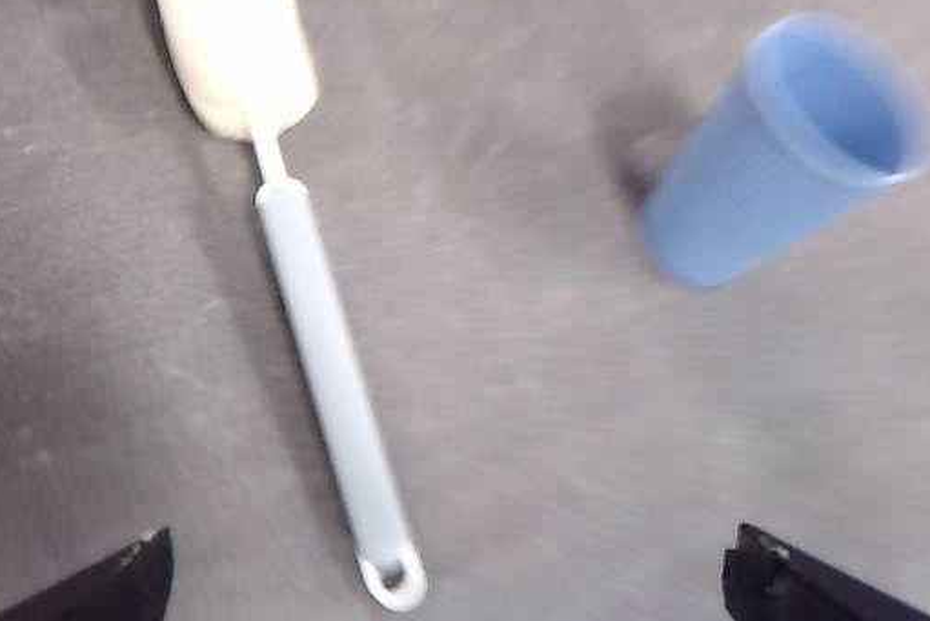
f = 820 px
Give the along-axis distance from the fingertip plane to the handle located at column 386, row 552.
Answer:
about 14.2 cm
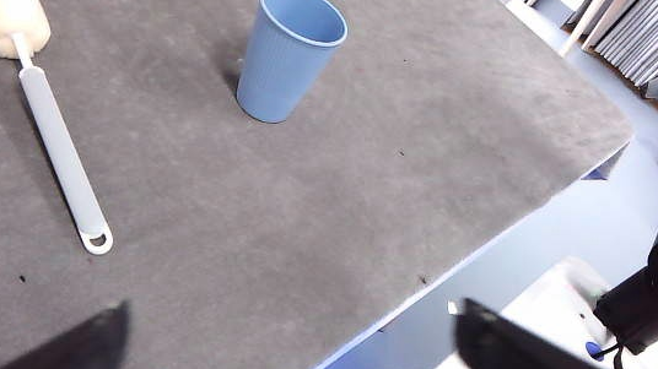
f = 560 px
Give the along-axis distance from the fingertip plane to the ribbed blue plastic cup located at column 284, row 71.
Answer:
about 38.2 cm
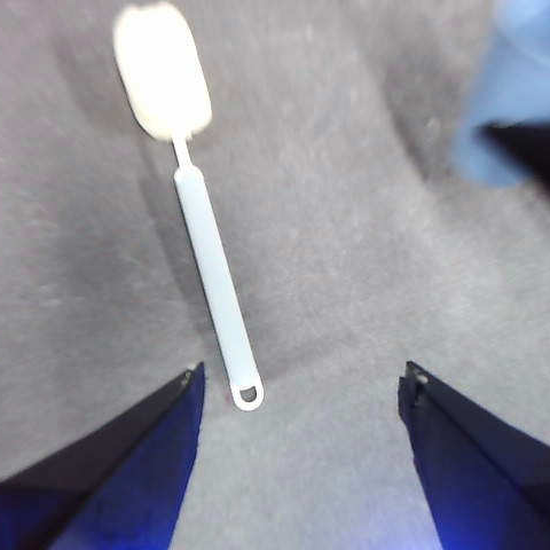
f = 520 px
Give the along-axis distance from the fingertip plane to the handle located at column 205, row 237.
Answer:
about 22.0 cm
